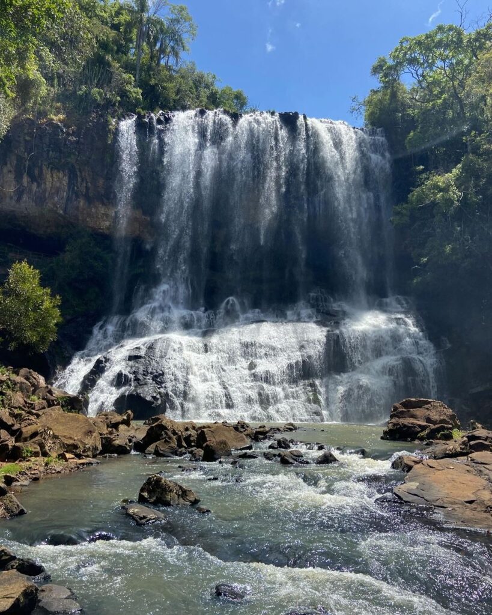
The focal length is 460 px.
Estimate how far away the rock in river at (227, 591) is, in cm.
537.1
